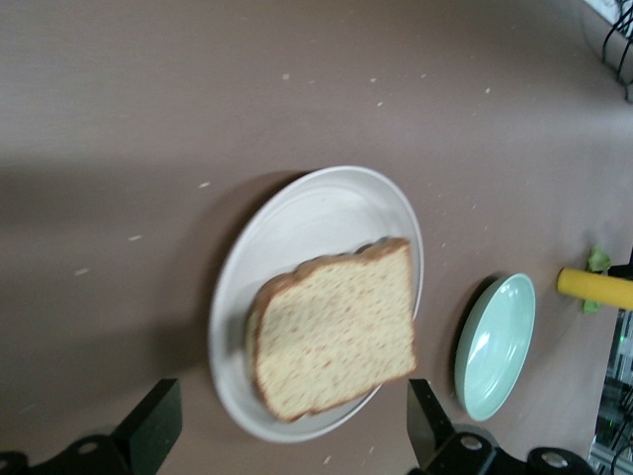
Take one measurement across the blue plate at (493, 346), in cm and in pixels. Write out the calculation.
True span ≈ 19.4 cm
Opposite edges: (470, 415), (517, 274)
Span in pixels = √((517 − 470)² + (415 − 274)²) = 149 px
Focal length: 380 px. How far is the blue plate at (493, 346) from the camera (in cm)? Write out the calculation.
Distance from the camera = focal length × true span / span in pixels = 380 × 19.4 / 149 = 49.5 cm
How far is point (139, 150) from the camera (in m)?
0.196
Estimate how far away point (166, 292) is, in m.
0.218
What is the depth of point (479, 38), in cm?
38.4
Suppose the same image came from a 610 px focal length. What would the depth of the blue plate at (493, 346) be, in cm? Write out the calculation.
Distance from the camera = focal length × true span / span in pixels = 610 × 19.4 / 149 = 79.4 cm
